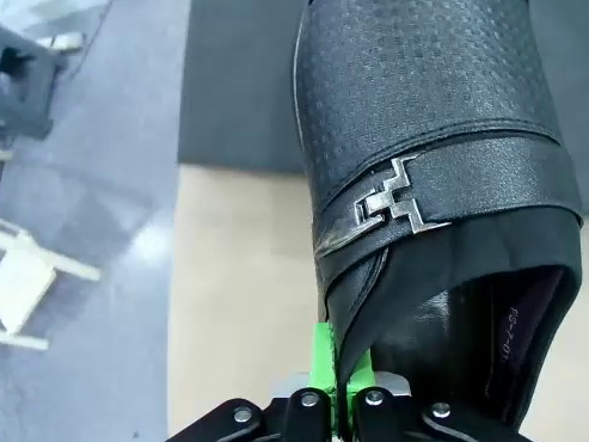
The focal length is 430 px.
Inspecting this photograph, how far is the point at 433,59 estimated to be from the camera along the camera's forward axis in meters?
0.104

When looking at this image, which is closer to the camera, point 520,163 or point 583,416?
point 520,163

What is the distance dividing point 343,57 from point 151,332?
137.5 cm

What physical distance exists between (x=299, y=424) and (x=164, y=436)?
4.826 ft

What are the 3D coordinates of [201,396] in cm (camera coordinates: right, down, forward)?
(-9.4, 17.1, 39.7)

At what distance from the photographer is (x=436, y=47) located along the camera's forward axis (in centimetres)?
10.5

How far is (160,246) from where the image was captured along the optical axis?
4.406 ft

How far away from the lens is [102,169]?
139.5 cm

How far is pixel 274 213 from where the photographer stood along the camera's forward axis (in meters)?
0.398

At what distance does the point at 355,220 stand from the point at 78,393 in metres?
1.641

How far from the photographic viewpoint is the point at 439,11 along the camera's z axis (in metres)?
0.106

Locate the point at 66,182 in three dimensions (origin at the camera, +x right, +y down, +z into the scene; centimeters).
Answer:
(-83.0, -14.3, 141.7)

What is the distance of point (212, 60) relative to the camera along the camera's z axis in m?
0.329

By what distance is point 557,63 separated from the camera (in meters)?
0.281

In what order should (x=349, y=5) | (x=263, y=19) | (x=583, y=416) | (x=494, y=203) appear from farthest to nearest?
(x=583, y=416) > (x=263, y=19) > (x=349, y=5) > (x=494, y=203)

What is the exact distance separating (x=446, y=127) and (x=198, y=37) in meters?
0.285

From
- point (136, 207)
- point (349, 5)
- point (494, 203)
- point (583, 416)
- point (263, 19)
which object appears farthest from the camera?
point (136, 207)

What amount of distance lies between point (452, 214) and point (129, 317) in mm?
1424

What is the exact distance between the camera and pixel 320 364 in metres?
0.122

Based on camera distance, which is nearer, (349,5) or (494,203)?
(494,203)

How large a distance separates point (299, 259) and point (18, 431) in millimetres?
1798

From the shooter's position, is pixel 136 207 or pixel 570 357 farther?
pixel 136 207

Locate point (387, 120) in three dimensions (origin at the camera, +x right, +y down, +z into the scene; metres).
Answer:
(0.024, -0.026, 0.107)
